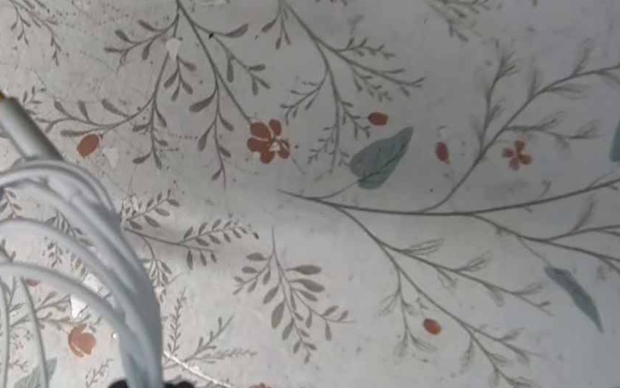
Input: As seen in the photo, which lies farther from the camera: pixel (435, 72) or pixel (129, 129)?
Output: Pixel (435, 72).
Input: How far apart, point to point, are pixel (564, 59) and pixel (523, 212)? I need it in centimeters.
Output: 6.7 cm.
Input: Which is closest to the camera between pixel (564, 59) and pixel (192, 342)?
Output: Pixel (192, 342).
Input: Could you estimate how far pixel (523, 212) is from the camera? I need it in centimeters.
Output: 26.0 cm.
